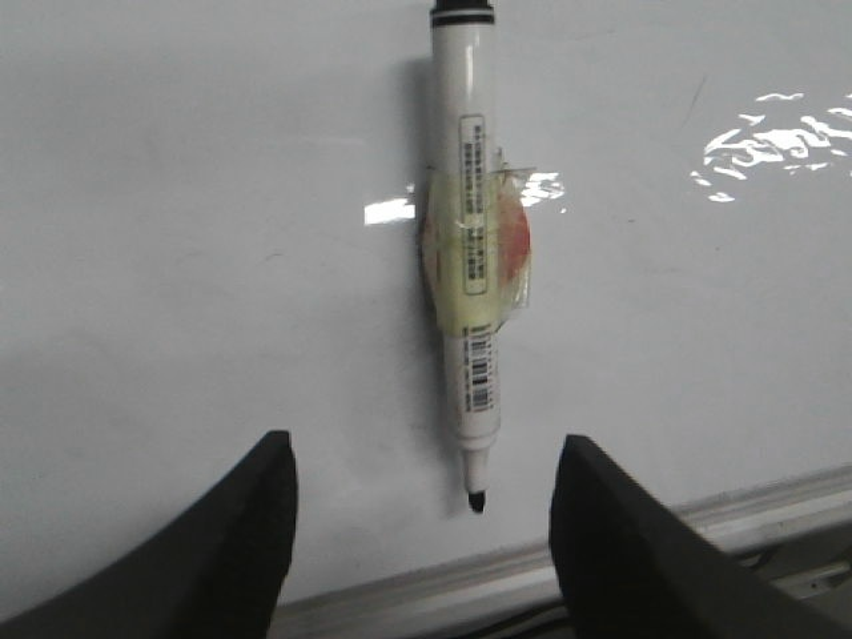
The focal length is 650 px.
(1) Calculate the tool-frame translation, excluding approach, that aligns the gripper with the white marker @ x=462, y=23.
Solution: right: 10 millimetres, then up: 77 millimetres
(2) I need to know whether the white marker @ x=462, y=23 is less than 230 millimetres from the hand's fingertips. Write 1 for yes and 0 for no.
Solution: 1
